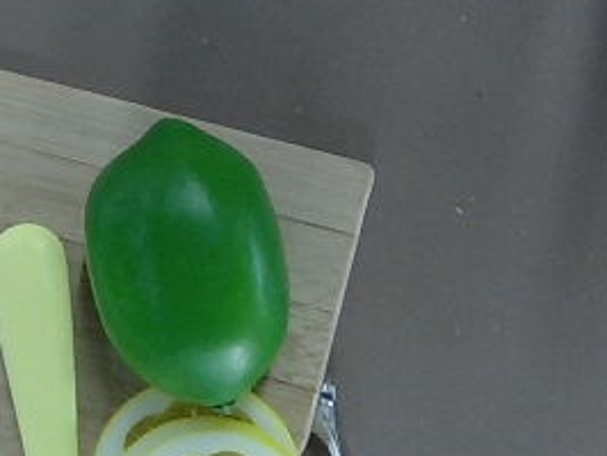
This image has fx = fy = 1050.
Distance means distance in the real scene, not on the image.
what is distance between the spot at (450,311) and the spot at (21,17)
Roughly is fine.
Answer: around 149 mm
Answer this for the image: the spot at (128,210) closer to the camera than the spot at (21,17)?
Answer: yep
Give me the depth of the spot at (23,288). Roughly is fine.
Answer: around 278 mm
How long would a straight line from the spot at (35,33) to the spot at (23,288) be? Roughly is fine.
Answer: around 76 mm
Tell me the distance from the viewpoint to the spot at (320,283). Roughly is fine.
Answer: around 285 mm
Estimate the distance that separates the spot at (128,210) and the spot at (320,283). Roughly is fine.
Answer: around 63 mm
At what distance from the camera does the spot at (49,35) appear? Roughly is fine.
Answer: around 299 mm
